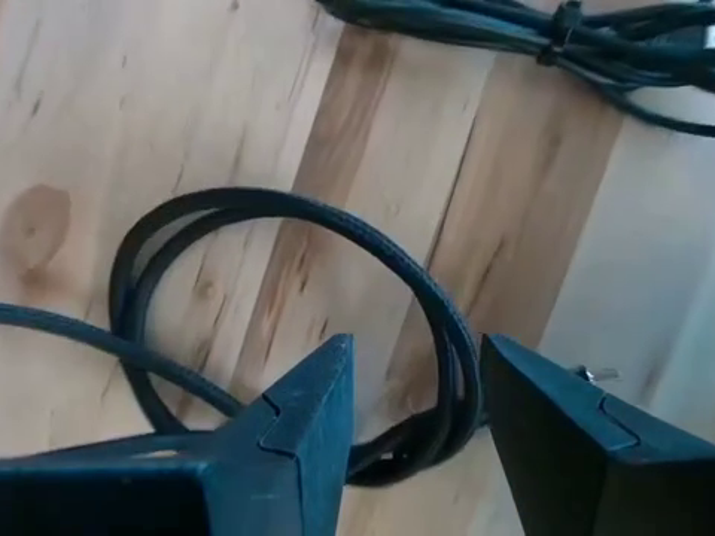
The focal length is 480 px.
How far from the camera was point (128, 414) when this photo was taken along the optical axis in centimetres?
14.9

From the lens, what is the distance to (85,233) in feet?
0.466

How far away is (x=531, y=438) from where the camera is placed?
77mm

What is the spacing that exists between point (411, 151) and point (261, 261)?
5.5 cm

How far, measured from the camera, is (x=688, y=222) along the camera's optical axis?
149 millimetres

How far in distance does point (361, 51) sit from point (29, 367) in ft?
0.443

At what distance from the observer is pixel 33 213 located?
141mm

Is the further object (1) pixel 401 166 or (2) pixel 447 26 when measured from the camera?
(1) pixel 401 166

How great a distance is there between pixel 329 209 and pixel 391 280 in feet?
0.100

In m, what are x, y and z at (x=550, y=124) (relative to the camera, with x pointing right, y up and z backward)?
(0.058, 0.043, -0.143)

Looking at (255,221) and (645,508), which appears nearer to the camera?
(645,508)

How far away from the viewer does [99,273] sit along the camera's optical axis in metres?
0.144

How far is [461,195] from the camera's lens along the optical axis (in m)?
0.145

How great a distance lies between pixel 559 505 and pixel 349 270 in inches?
3.56

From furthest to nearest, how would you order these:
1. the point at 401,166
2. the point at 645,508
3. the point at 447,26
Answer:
the point at 401,166 → the point at 447,26 → the point at 645,508

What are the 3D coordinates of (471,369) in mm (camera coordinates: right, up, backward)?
(32, -28, -133)

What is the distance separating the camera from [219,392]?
0.145 meters
